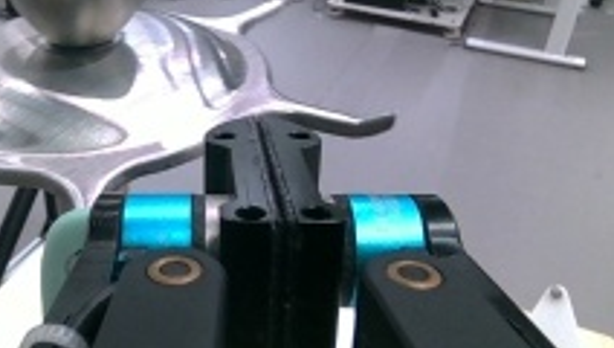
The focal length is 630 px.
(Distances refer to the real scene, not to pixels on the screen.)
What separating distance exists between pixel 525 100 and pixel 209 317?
2.740 metres

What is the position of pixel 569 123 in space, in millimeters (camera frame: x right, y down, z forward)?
(948, -192, 2506)

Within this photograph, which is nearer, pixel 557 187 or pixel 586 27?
pixel 557 187

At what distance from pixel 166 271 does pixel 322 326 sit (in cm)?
2.8

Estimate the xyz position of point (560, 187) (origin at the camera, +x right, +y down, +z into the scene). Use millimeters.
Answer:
(771, 37, 2115)

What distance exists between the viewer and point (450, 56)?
2955mm

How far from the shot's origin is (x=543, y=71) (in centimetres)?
292.7

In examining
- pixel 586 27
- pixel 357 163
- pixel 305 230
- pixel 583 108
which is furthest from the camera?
pixel 586 27

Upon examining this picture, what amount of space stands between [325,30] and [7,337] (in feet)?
8.863

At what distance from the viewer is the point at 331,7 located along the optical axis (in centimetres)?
329.5

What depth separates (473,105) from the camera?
254.8 cm

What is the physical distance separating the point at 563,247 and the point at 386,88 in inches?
39.41

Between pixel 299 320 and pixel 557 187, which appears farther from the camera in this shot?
pixel 557 187

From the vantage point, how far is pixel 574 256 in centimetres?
182.2

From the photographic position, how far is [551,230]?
6.265ft

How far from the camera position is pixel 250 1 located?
3.339m

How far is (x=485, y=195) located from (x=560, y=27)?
1413mm

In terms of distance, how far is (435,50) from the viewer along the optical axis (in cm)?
300.7

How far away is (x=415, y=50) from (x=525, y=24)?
2.596 feet

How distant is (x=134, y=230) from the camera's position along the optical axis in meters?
0.089

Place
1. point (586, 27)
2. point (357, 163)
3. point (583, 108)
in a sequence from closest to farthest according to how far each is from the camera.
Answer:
point (357, 163)
point (583, 108)
point (586, 27)

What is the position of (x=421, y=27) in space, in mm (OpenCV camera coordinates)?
(553, -731, 3238)

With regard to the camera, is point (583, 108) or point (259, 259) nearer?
point (259, 259)
